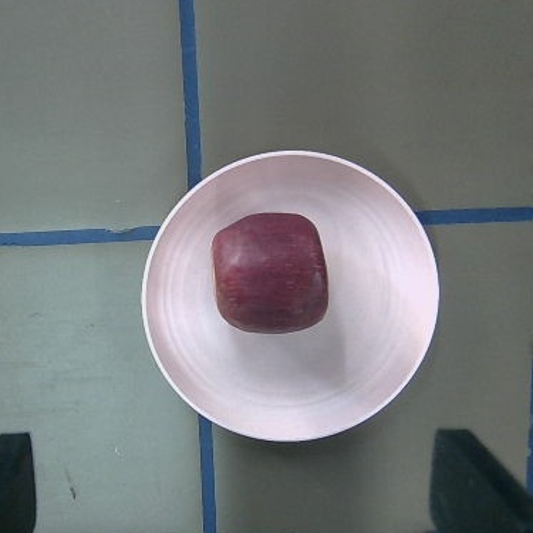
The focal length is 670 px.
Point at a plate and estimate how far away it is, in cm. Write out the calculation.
Location: (309, 383)
Opposite edges: (142, 295), (438, 295)
Apparent size = 438 − 142 = 296 px
Actual size ≈ 19.6 cm
Depth = focal length × actual size ÷ apparent size = 670 × 19.6 ÷ 296 = 44.4 cm
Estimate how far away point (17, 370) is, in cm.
48.5
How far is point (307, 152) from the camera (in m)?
0.425
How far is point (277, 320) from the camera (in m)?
0.397
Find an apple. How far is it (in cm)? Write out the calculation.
Location: (272, 286)
Opposite edges: (264, 212), (275, 332)
Apparent size = √((275 − 264)² + (332 − 212)²) = 121 px
Actual size ≈ 7.3 cm
Depth = focal length × actual size ÷ apparent size = 670 × 7.3 ÷ 121 = 40.4 cm
